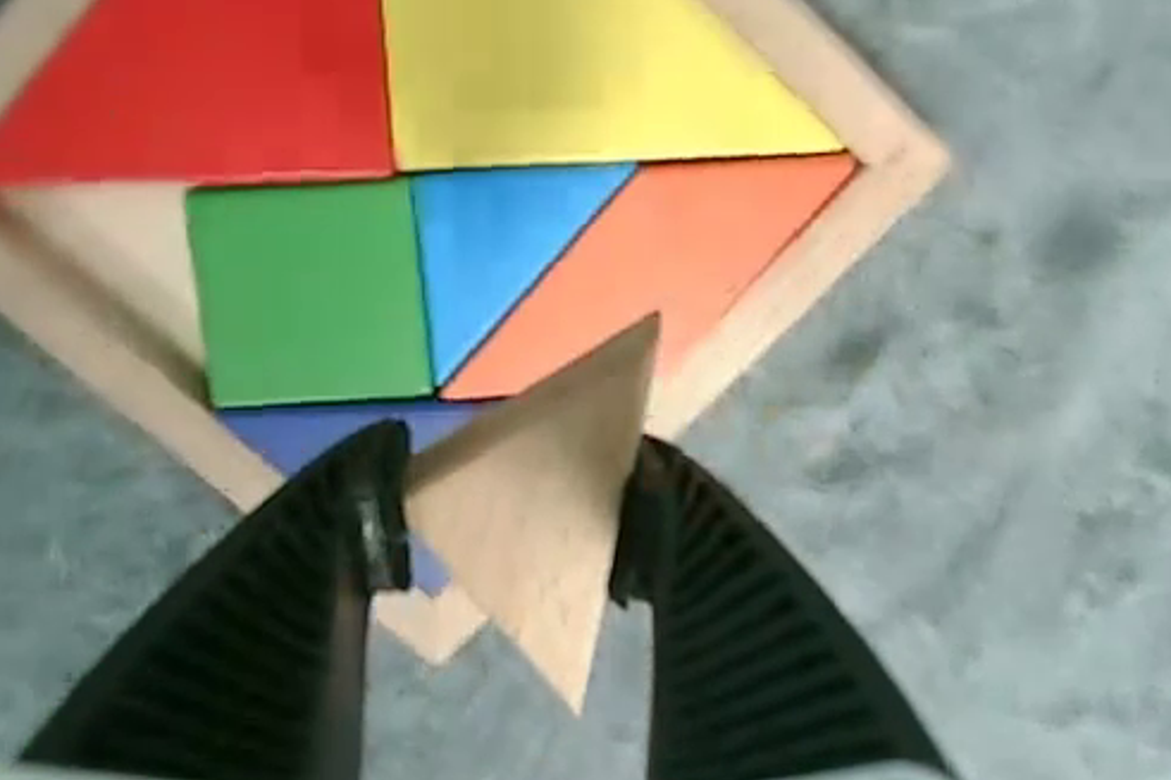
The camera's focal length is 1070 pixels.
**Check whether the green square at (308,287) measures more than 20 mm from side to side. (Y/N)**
Y.

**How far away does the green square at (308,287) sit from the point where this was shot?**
Around 171 mm.

